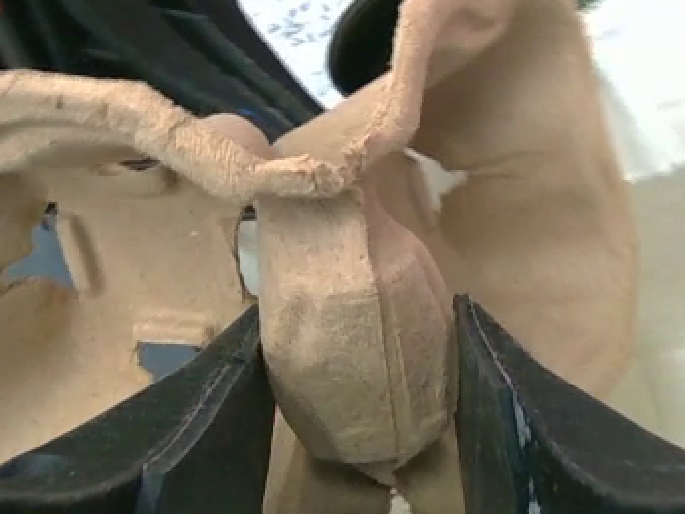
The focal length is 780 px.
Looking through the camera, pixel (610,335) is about 174 mm away.
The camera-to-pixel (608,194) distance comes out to 162 mm.
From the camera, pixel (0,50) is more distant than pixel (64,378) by 29 mm.
